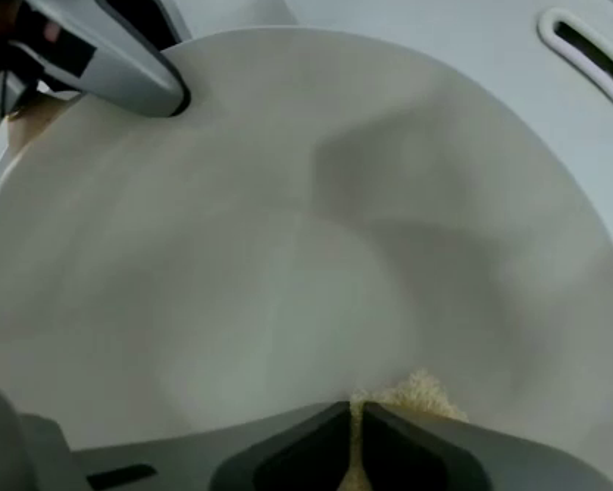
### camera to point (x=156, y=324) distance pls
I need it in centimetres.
12.8 centimetres or so.

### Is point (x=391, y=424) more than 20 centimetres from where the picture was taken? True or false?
false

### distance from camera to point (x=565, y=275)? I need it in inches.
Roughly 2.0 inches.

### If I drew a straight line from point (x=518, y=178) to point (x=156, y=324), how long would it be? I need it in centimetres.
They're about 21.1 centimetres apart.

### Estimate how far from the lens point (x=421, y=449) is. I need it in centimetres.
The camera is 4.4 centimetres from point (x=421, y=449).

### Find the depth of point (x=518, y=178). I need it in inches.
About 2.8 inches from the camera.

